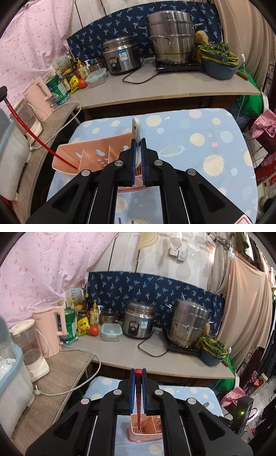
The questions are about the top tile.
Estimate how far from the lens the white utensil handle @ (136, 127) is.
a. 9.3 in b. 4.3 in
b.
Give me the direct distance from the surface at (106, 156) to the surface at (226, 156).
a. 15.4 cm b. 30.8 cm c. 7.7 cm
b.
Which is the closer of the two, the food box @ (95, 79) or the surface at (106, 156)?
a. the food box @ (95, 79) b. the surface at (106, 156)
b.
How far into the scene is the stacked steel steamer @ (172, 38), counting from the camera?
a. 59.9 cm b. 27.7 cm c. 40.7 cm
c.
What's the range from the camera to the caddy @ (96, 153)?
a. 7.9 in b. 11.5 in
a.
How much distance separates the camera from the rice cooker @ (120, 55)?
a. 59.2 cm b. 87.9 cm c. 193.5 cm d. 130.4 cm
a.
